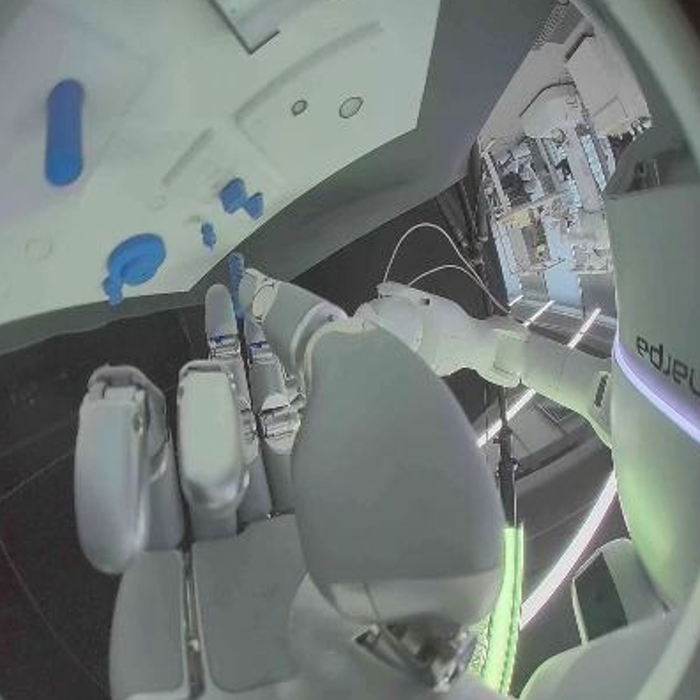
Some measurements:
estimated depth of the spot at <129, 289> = 21.9 centimetres
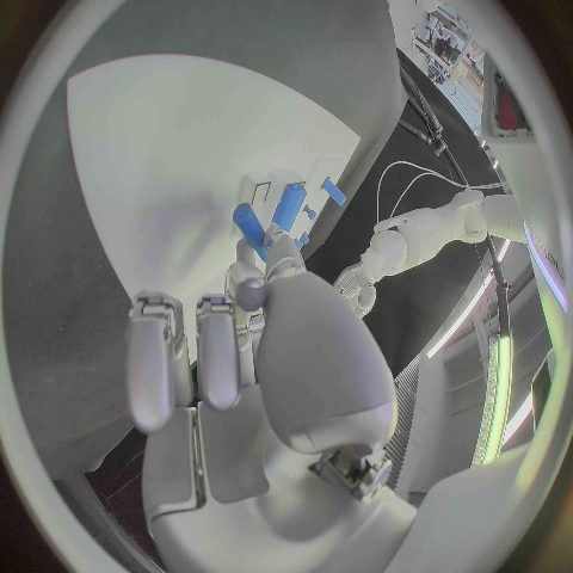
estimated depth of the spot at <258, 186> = 12.5 centimetres
